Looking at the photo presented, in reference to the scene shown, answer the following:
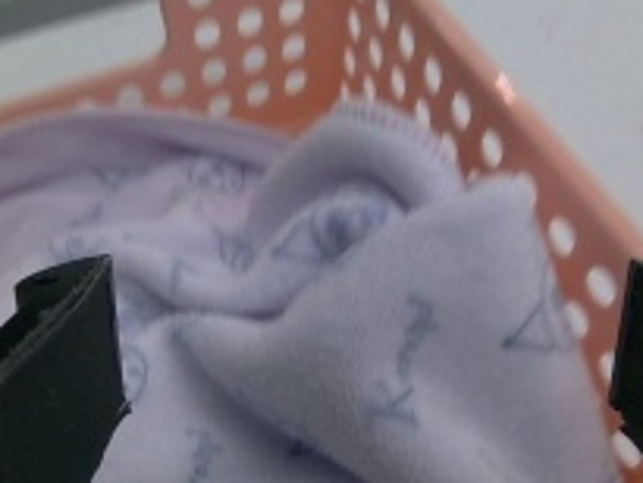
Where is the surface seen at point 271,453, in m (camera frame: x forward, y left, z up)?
(0.177, 0.013, -0.056)

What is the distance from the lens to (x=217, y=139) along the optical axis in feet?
0.845

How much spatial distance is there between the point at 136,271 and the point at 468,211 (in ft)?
0.363

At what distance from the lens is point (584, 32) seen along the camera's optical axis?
33.2 centimetres

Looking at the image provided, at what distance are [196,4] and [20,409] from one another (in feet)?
0.649

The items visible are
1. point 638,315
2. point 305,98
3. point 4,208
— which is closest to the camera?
point 638,315

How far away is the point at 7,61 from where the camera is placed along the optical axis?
310 millimetres

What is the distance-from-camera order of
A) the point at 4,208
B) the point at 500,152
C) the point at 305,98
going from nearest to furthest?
the point at 500,152, the point at 4,208, the point at 305,98

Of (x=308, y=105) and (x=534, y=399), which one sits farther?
(x=308, y=105)

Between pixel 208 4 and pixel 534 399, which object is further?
pixel 208 4

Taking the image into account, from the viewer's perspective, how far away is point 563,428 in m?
0.157

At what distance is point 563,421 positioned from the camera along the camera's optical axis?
15.6 cm

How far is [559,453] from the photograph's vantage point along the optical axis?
0.157 m

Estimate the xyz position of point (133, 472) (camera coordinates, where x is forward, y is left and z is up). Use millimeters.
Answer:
(172, 49, -59)

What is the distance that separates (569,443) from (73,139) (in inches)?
7.32

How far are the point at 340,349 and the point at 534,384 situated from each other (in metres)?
0.046

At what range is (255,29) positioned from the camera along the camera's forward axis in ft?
0.845

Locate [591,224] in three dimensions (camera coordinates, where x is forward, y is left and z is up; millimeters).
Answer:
(171, -67, 4)

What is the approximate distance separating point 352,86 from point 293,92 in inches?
1.07

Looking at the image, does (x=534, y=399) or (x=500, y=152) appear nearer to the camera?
(x=534, y=399)

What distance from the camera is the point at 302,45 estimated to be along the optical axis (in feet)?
0.890

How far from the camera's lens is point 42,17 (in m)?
0.212
